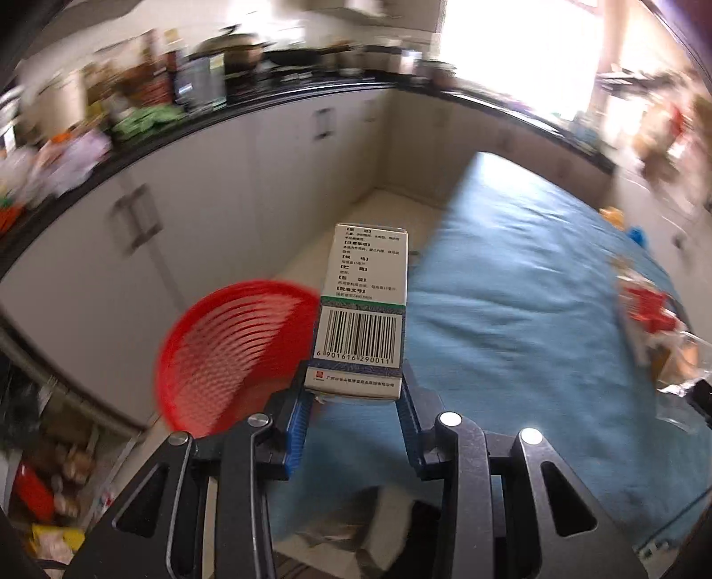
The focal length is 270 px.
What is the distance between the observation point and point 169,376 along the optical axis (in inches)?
8.70

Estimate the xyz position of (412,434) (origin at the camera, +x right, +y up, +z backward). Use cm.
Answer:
(1.8, -4.3, -7.6)

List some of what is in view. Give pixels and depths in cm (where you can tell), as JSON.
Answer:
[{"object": "red mesh basket", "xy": [232, 352]}, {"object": "blue-covered table", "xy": [512, 312], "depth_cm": 21.9}, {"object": "white medicine box", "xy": [363, 307], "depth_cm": 10.3}, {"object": "cluttered black counter", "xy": [200, 120], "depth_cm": 47.3}]

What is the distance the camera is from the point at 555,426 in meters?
0.15

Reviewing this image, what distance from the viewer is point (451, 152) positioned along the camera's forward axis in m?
1.43

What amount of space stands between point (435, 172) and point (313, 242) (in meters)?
0.93

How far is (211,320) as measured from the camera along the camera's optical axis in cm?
29.2

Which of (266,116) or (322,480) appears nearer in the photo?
(322,480)

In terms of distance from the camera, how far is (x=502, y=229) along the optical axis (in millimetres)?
313

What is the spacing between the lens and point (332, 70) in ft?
4.27

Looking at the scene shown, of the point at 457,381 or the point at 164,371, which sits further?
the point at 164,371

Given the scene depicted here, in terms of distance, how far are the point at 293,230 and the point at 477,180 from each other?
845 millimetres

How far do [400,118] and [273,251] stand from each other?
116.7 centimetres

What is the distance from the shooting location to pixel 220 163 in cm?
60.7

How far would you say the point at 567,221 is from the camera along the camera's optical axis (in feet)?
1.27

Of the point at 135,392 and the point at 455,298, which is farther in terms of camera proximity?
the point at 135,392

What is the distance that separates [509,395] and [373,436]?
0.346 feet

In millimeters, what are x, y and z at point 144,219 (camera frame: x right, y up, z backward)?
(-477, 175, -471)
